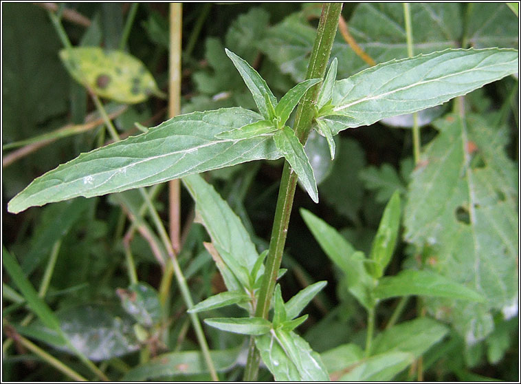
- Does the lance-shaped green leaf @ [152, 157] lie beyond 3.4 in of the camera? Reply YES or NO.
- YES
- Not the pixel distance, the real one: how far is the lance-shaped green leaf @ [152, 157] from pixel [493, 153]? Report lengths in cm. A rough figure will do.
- Around 18 cm
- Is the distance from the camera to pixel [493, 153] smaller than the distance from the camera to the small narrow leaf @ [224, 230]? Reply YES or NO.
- NO
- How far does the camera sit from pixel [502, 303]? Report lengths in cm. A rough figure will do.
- Around 29 cm
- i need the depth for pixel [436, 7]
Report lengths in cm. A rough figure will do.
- Around 31 cm
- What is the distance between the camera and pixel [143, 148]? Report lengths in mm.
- Around 178 mm
